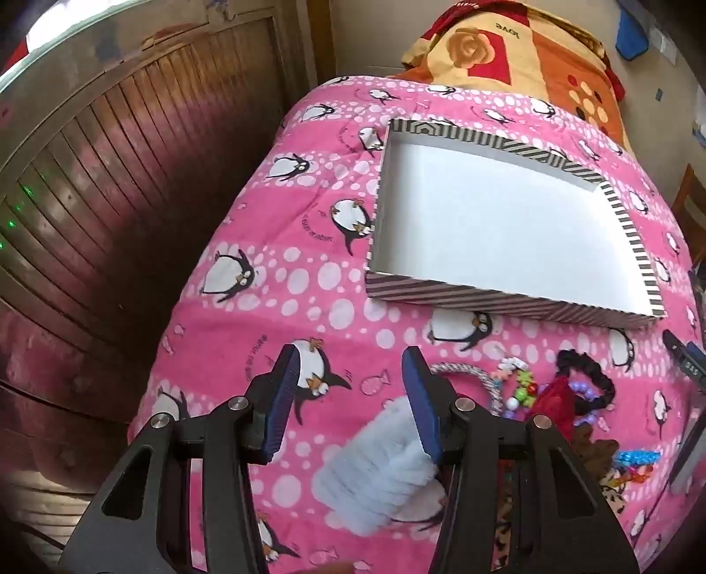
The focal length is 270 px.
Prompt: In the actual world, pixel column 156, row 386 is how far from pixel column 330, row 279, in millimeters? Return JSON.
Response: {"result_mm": 175}

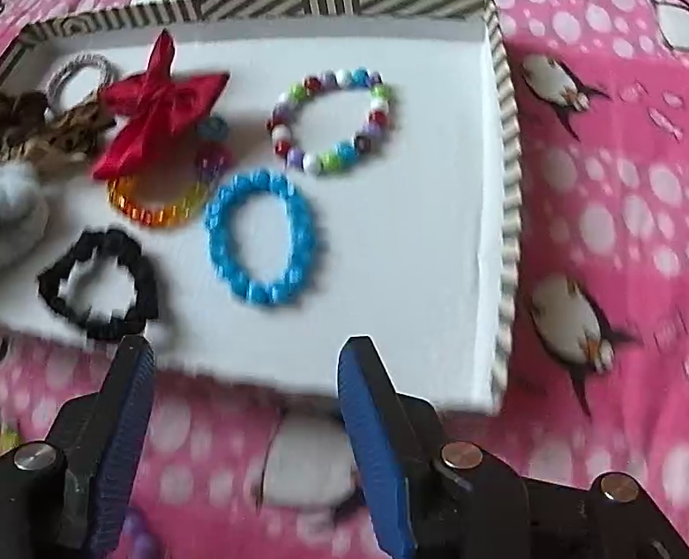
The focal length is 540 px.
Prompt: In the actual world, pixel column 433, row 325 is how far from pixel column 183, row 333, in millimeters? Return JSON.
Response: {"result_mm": 107}

